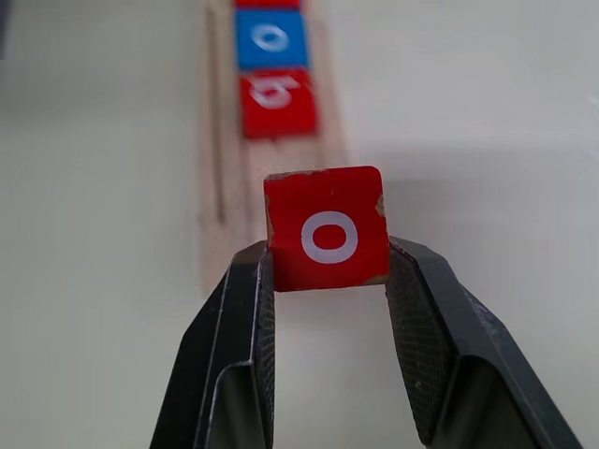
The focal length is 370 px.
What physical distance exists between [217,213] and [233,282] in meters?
0.070

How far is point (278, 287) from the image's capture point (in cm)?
9.7

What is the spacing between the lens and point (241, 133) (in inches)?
5.89

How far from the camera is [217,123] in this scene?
0.494ft

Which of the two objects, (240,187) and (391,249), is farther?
(240,187)

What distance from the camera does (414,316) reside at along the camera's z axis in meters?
0.074

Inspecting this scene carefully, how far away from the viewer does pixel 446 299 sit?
6.6 centimetres

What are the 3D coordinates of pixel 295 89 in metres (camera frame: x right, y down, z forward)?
(0.000, -0.056, 0.152)

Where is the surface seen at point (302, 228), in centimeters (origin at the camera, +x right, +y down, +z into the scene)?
(0.2, 0.1, 9.7)

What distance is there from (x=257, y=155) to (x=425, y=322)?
100mm

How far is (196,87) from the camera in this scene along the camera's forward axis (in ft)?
0.525

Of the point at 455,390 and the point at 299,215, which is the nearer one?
the point at 455,390

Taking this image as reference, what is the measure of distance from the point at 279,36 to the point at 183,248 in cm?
9.9

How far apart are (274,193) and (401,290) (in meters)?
0.041

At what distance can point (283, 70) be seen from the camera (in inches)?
6.09

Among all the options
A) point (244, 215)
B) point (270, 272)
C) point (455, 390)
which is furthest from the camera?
point (244, 215)

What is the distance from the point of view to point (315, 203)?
0.320 feet

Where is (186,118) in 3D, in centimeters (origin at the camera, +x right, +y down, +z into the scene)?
(-4.6, -4.5, 15.5)

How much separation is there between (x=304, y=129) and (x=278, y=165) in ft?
0.060

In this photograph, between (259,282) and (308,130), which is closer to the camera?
(259,282)

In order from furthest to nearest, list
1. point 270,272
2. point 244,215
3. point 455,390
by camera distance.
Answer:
point 244,215 → point 270,272 → point 455,390

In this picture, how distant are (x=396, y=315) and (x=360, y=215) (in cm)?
2.6

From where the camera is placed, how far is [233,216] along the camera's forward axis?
0.140 metres
